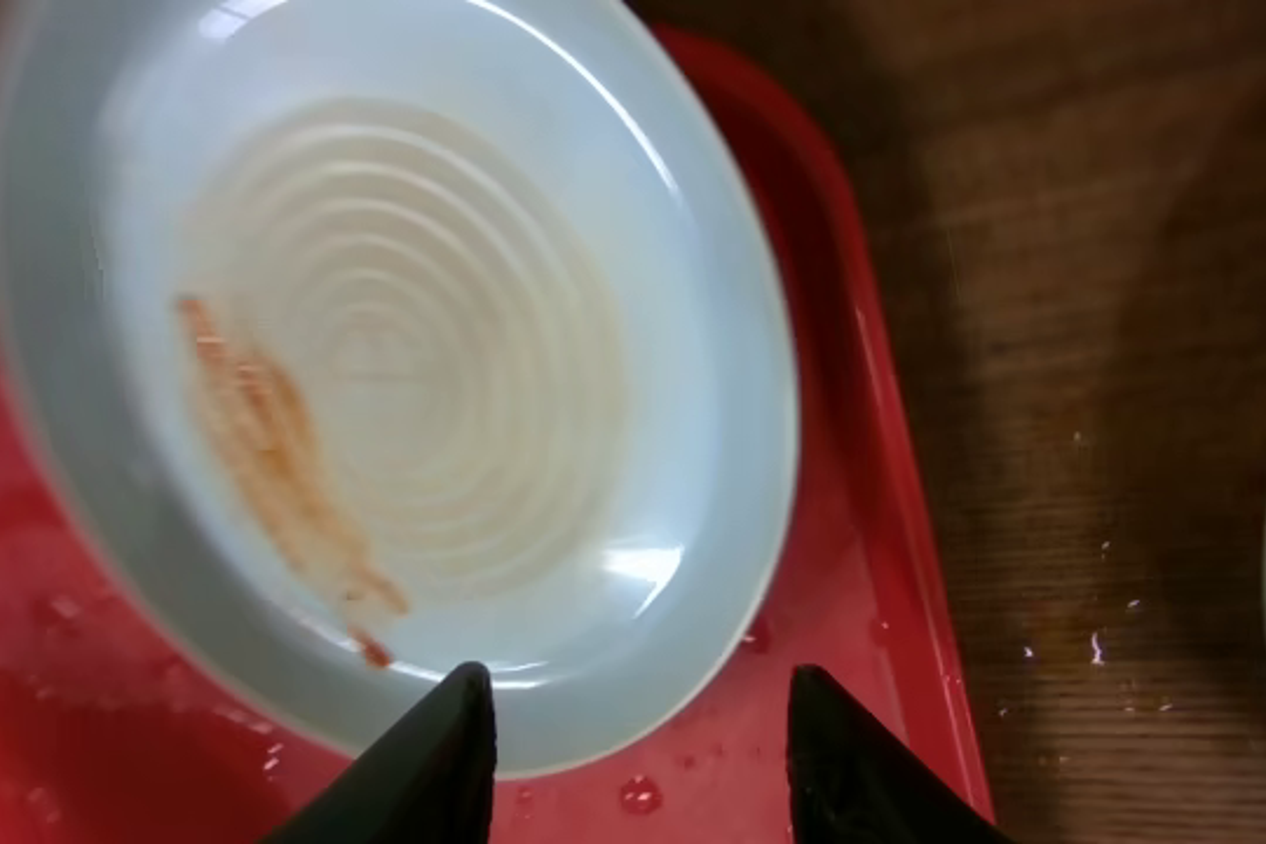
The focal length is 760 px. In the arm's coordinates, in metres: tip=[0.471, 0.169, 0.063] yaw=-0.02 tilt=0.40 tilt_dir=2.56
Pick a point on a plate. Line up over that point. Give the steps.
Plate: pixel (378, 291)
Where the gripper would land: (740, 538)
Offset right in the picture ≈ -0.080 m
Offset up in the picture ≈ 0.045 m
Picture right, in the arm's axes = (cos(yaw), sin(yaw)) = (cos(-0.02), sin(-0.02)) = (1.000, -0.020)
Picture up, in the arm's axes = (-sin(yaw), cos(yaw)) = (0.020, 1.000)
Move = offset right × picture right + offset up × picture up = -0.080 × (1.000, -0.020) + 0.045 × (0.020, 1.000) = (-0.079, 0.047) m
Goal = tip + move = (0.471, 0.169) + (-0.079, 0.047) = (0.392, 0.216) m
Length of the move = √((-0.079)² + 0.047²) = 0.092 m
Lined up before the move (within 0.02 m)? 0.092 ≥ 0.02, so no
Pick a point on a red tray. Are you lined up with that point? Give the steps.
Red tray: pixel (92, 746)
Where the gripper would land: (740, 538)
Offset right in the picture ≈ -0.216 m
Offset up in the picture ≈ -0.107 m
Picture right, in the arm's axes = (cos(yaw), sin(yaw)) = (cos(-0.02), sin(-0.02)) = (1.000, -0.020)
Picture up, in the arm's axes = (-sin(yaw), cos(yaw)) = (0.020, 1.000)
Move = offset right × picture right + offset up × picture up = -0.216 × (1.000, -0.020) + (-0.107) × (0.020, 1.000) = (-0.218, -0.103) m
Goal = tip + move = (0.471, 0.169) + (-0.218, -0.103) = (0.253, 0.066) m
Length of the move = √((-0.218)² + (-0.103)²) = 0.241 m
Lined up (within 0.02 m)? 0.241 ≥ 0.02, so no
